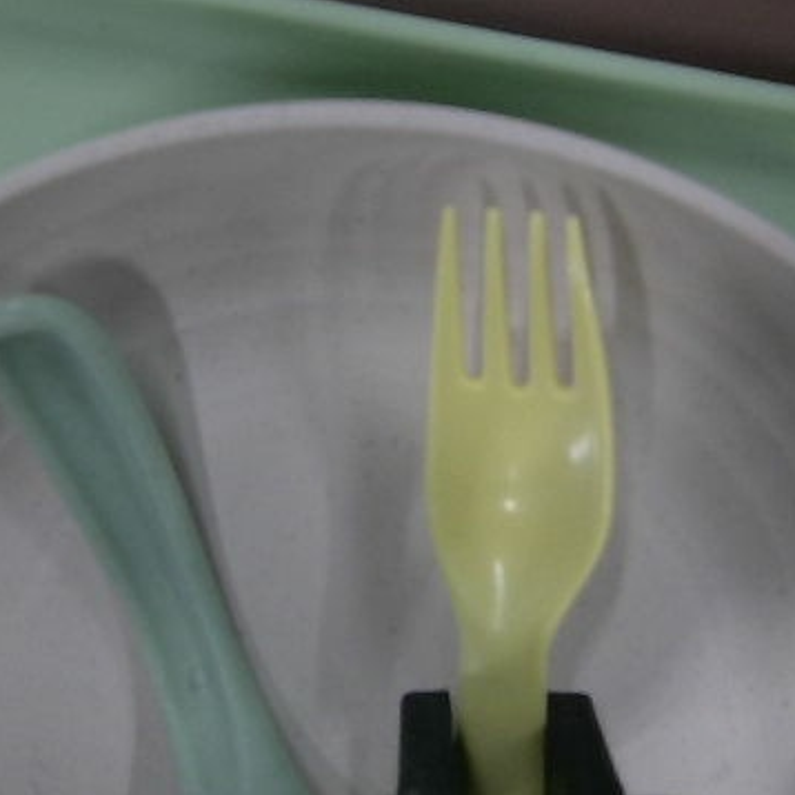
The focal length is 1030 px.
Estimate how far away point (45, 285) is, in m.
0.14
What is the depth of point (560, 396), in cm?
14.8
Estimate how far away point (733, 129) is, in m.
0.14
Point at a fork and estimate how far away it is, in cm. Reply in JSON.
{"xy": [516, 440], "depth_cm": 14.8}
